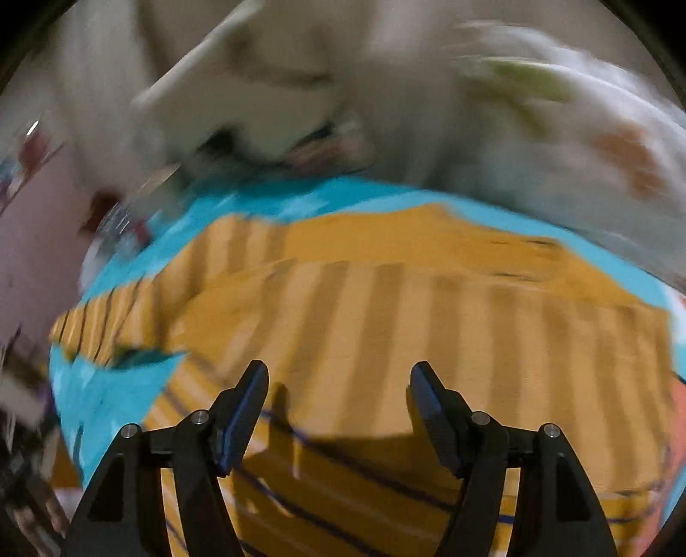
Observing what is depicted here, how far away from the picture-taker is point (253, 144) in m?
0.27

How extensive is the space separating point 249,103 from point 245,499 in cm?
34.9

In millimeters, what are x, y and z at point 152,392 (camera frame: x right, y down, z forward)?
(-160, 85, 173)

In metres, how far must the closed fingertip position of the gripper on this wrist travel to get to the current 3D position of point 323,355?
0.04

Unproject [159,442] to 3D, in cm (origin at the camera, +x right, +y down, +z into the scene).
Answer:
(-5.9, 4.9, 6.1)

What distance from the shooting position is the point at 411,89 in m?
0.22

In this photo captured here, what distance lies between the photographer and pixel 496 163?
215mm

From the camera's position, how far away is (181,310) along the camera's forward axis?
0.20 meters

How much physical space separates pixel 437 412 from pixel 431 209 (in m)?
0.20

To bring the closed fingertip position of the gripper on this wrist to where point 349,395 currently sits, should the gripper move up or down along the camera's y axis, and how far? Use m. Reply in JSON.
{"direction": "down", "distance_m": 0.022}

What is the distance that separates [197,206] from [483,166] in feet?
1.39

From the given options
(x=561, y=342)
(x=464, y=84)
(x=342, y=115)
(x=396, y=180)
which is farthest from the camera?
(x=396, y=180)

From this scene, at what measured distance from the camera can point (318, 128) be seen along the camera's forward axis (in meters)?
0.26

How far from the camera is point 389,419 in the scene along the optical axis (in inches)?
5.21

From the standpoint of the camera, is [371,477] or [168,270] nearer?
[371,477]

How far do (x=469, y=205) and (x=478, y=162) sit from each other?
0.07 m

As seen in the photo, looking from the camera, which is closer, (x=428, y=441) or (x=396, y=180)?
(x=428, y=441)

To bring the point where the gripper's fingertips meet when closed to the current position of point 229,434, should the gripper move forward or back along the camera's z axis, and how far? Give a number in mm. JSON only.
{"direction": "back", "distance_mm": 61}

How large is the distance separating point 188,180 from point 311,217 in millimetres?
308

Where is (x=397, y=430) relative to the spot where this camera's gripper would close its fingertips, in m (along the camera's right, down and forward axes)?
(0.031, 0.038, -0.001)

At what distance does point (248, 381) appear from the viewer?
94 millimetres

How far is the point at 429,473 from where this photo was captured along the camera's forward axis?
11.3cm

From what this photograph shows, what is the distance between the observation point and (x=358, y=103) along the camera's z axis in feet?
0.89

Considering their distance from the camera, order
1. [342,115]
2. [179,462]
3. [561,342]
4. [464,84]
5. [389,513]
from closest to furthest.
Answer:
[179,462] < [389,513] < [561,342] < [464,84] < [342,115]

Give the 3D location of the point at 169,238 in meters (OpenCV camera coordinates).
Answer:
(-0.256, -0.085, 0.332)

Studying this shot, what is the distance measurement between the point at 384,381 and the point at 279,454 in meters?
0.08
